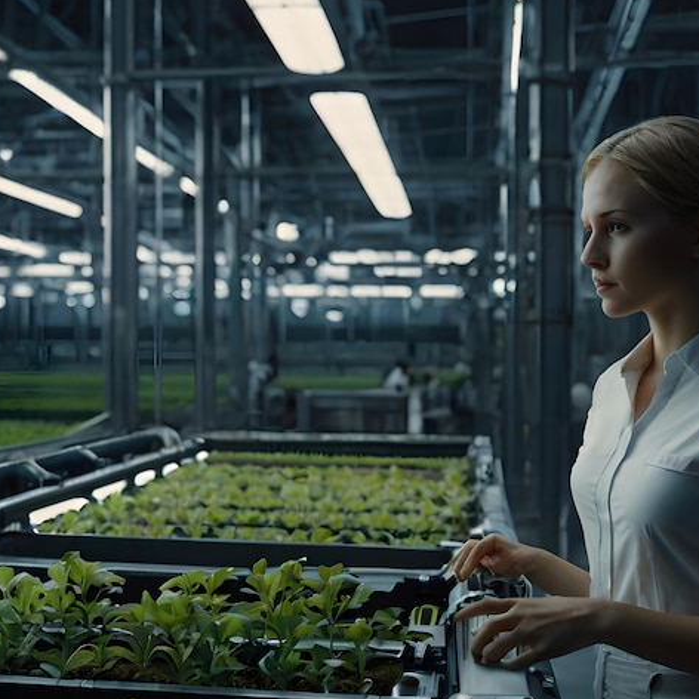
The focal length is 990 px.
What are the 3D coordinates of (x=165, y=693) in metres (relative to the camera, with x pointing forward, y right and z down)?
(1.04, -0.20, 0.37)

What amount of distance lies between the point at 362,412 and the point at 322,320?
280cm

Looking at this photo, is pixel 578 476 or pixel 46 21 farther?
pixel 46 21

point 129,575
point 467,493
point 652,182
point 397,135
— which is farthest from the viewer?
point 397,135

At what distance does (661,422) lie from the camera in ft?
3.68

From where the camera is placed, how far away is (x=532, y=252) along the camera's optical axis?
4.86 meters

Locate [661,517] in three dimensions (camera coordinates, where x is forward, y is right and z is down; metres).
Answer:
(1.05, 0.33, 0.18)

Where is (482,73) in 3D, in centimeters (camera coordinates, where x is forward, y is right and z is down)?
(526, 70, -145)

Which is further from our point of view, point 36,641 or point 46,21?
point 46,21

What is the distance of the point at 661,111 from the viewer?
7626 millimetres

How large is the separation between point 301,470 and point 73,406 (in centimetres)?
121

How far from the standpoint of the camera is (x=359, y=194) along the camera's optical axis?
12220mm

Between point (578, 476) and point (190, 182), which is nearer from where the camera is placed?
point (578, 476)

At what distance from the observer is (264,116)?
993 centimetres

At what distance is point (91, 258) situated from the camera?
8046 millimetres

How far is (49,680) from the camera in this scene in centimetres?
108

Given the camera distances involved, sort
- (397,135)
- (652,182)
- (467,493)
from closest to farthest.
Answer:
1. (652,182)
2. (467,493)
3. (397,135)

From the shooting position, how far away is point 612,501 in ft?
3.73

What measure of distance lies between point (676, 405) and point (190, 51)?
622cm

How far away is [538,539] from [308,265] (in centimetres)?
762

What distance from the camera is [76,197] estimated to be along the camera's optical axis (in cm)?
959

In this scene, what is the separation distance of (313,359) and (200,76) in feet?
23.3

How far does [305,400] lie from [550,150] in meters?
5.43
